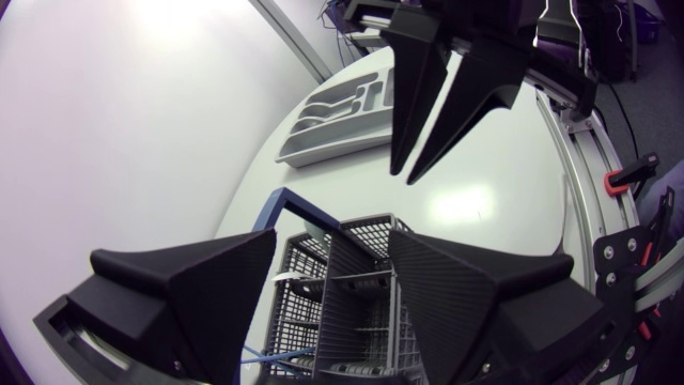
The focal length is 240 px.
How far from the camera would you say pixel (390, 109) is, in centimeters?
Approximately 49.5 cm
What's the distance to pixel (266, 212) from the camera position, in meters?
Approximately 0.194 m
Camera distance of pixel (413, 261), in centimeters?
Approximately 8.3 cm
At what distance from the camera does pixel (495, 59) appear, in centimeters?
Approximately 8.3 cm
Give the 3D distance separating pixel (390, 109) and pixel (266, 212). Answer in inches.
Approximately 15.3 in
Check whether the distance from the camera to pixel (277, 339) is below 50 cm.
Yes
